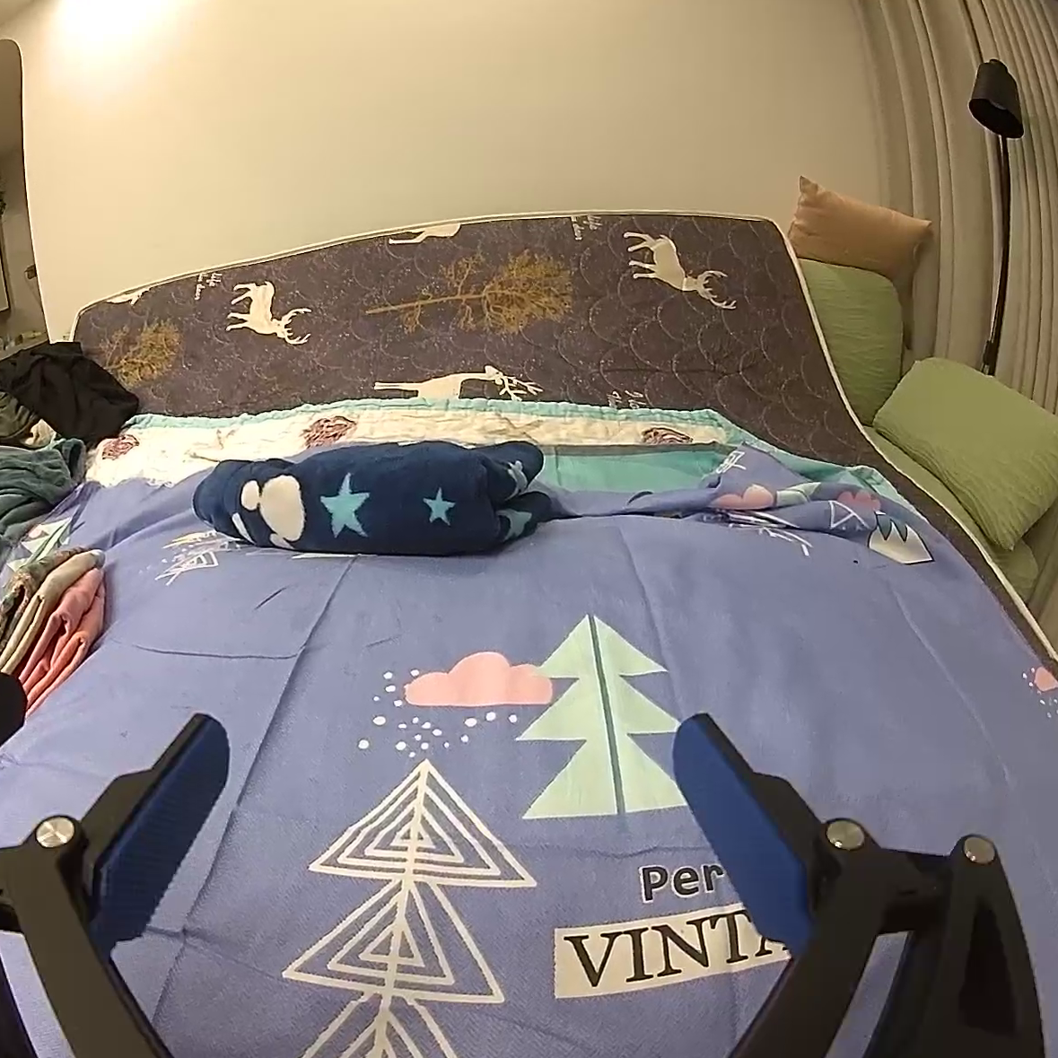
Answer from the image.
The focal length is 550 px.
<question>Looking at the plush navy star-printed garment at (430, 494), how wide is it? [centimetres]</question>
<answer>about 10.1 centimetres</answer>
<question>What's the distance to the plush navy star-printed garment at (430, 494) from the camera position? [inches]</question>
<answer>about 17.8 inches</answer>
